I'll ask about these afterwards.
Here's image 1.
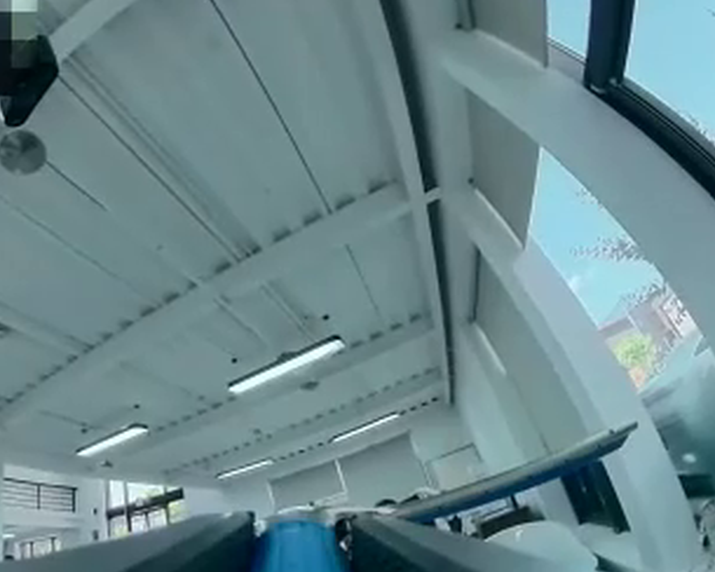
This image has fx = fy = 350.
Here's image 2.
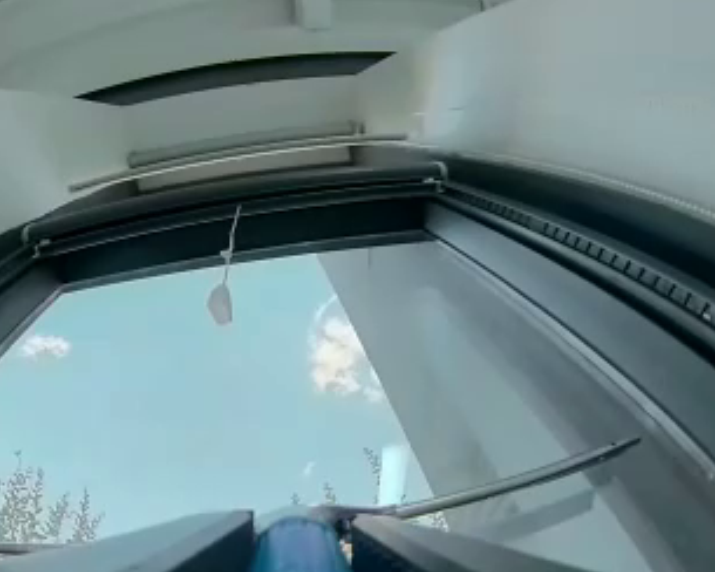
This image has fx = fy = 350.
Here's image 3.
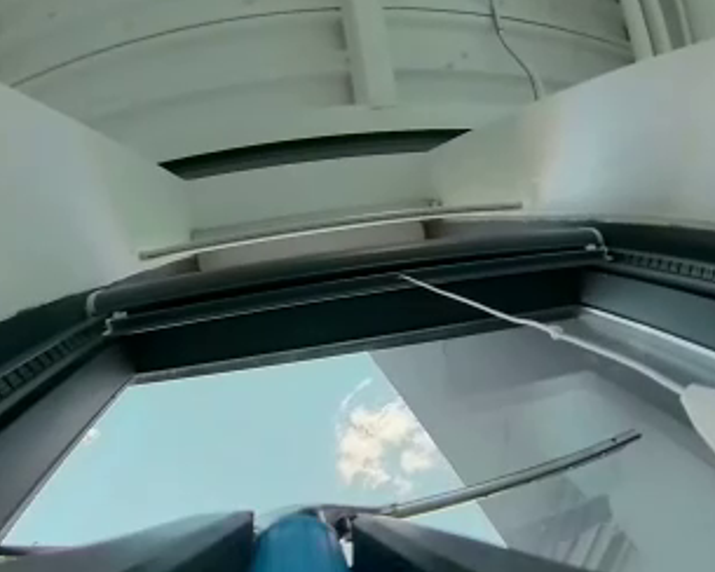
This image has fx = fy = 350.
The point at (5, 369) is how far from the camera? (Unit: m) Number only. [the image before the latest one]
0.33
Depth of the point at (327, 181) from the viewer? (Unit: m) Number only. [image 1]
2.17
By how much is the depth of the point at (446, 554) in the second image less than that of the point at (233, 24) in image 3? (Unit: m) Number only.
1.16
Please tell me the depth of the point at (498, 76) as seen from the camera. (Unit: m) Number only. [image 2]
0.49
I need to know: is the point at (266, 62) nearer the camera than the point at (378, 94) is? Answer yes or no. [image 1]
Yes
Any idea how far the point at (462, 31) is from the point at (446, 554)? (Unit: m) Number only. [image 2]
0.70
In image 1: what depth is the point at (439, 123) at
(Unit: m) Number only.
1.71
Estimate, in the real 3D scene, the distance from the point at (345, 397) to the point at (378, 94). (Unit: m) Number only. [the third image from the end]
3.21
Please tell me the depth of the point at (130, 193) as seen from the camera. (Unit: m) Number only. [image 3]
0.57
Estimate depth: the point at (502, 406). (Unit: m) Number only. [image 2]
0.33
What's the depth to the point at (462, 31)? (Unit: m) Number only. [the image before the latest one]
0.54
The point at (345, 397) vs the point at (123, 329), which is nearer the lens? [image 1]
point at (123, 329)
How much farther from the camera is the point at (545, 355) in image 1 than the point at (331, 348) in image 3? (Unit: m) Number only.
1.71
